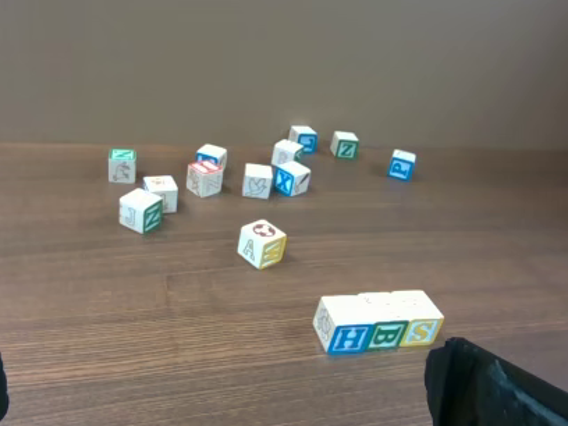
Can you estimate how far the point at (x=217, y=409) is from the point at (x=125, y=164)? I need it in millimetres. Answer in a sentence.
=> From the point at (x=125, y=164) to the point at (x=217, y=409) it is 306 mm.
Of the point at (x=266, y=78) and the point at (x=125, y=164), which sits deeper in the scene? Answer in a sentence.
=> Between the point at (x=266, y=78) and the point at (x=125, y=164), the more distant from the lens is the point at (x=266, y=78).
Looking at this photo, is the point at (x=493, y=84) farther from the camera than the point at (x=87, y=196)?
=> yes
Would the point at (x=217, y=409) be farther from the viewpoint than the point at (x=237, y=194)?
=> no
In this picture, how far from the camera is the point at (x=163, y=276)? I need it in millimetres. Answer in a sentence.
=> The distance from the camera to the point at (x=163, y=276) comes out to 376 mm.
